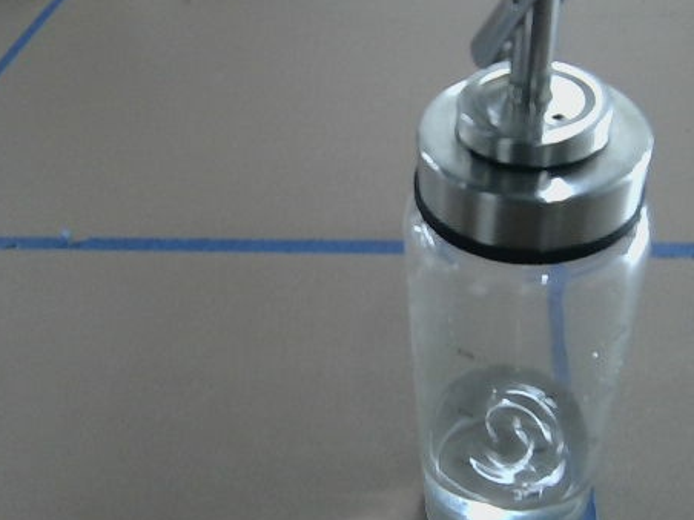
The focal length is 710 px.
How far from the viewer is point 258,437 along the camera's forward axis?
29.9cm

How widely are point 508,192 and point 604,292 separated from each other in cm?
3.6

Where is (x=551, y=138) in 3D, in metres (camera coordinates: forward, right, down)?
(0.139, 0.040, -0.024)

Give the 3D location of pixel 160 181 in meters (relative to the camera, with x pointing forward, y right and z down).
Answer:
(0.435, -0.110, -0.046)

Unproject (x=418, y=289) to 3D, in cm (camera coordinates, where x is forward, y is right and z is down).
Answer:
(17.4, 1.8, 0.7)

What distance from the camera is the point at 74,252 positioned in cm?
39.8

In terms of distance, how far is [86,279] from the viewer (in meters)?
0.38

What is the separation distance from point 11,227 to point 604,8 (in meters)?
0.43

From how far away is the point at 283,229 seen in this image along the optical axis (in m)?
0.39

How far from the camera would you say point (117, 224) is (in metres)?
0.41

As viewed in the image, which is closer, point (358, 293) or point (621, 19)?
point (358, 293)

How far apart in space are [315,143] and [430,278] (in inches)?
11.61

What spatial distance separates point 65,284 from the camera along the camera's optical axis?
0.38 m

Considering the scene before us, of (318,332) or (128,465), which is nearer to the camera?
(128,465)

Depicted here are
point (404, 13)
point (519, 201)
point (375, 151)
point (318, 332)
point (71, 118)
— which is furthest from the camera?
point (404, 13)

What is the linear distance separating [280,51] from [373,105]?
10.4 cm

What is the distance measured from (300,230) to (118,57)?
0.26 metres

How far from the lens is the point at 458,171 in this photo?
145 mm

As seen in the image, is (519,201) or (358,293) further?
(358,293)

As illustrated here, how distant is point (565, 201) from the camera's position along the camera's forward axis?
136 mm

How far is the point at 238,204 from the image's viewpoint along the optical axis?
1.350ft

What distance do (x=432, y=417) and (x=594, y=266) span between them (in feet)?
0.25

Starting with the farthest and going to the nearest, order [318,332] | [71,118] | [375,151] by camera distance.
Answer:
[71,118] > [375,151] > [318,332]
